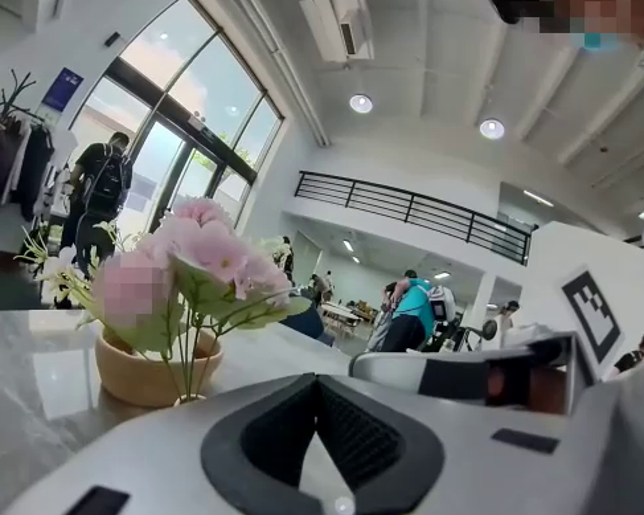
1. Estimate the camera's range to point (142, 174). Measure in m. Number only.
2.39
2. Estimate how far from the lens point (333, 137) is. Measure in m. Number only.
5.82
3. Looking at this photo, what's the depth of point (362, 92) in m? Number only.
4.73
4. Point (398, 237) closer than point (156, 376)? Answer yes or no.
no
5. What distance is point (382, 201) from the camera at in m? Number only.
5.05
